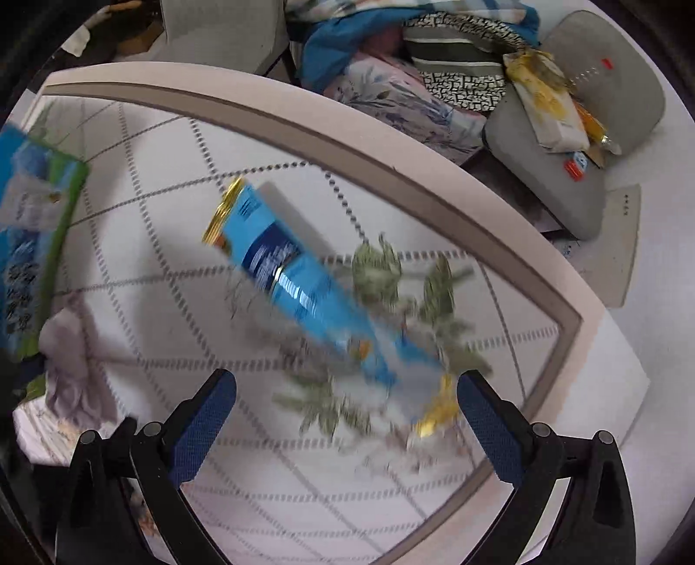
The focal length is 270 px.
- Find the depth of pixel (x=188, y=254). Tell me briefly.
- About 5.6 inches.
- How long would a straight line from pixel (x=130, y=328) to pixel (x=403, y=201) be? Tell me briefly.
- My estimate is 7.9 inches.
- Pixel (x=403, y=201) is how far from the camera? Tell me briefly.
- Pixel (x=403, y=201) sits about 5.7 inches away.
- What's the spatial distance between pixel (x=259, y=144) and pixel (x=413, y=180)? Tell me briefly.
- roughly 3.7 inches
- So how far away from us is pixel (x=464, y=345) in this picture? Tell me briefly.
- Roughly 6.1 inches from the viewpoint.
